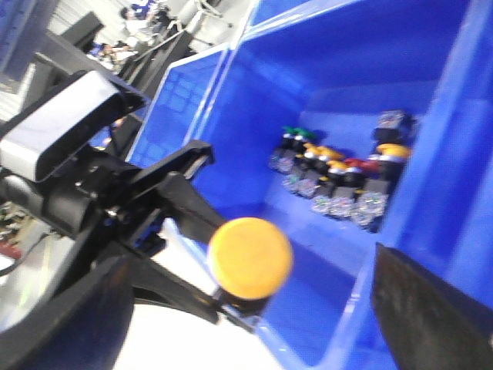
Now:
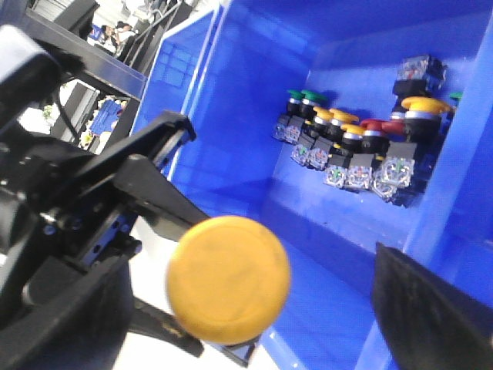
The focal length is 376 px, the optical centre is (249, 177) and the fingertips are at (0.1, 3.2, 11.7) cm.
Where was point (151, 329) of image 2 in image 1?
[185, 298]
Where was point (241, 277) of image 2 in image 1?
[260, 256]
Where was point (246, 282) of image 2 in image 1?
[263, 260]
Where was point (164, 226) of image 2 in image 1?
[189, 227]
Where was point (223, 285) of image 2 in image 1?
[248, 260]
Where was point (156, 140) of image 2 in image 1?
[185, 161]
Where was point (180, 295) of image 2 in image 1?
[220, 264]
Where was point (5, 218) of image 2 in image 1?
[75, 211]
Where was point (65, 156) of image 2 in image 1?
[121, 168]
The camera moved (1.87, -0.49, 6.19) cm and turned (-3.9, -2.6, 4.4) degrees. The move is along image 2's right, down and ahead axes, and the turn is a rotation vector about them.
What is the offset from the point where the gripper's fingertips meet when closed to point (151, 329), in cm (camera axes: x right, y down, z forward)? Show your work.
Match in image 1: (185, 298)
Lens distortion: small
Corrected for the turn = (185, 298) rotated by (3.9, 2.6, -4.4) degrees = (212, 273)
Disparity in x = 212 - 151 = 61 px
Pixels from centre = 212 - 249 = -37 px
Depth = (focal length * move right - pixels from centre * move ahead) / disparity = (376 * 1.87 - (-37) * 6.19) / 61 = (703.12 - (-229.03)) / 61 = 932.15 / 61 = 15.3 cm
Right of the camera = (x - centre x) * depth / focal length = (151 - 249) * 15.3 / 376 = -4.0 cm
Down from the camera = (y - centre y) * depth / focal length = (329 - 177) * 15.3 / 376 = 6.2 cm
From the fingertips = (right, down, depth) - fingertips = (-4.0, 6.2, 15.3) - (0.1, 3.2, 11.7) = (-4.1, 3.0, 3.6) cm
If I closed now, would that point be between the fingertips? no
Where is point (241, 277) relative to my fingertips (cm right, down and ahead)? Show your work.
Match in image 1: (260, 256)
Lens distortion: small
Corrected for the turn = (260, 256) rotated by (3.9, 2.6, -4.4) degrees = (282, 228)
Disparity in y = 228 - 277 = -49 px
Pixels from centre = 228 - 177 = 51 px
Depth = (focal length * move down - pixels from centre * move ahead) / disparity = (376 * (-0.49) - 51 * 6.19) / (-49) = (-184.24 - 315.69) / (-49) = -499.93 / (-49) = 10.2 cm
Right of the camera = (x - centre x) * depth / focal length = (241 - 249) * 10.2 / 376 = -0.2 cm
Down from the camera = (y - centre y) * depth / focal length = (277 - 177) * 10.2 / 376 = 2.7 cm
From the fingertips = (right, down, depth) - fingertips = (-0.2, 2.7, 10.2) - (0.1, 3.2, 11.7) = (-0.3, -0.5, -1.5) cm
If I closed now, would that point be between the fingertips? yes
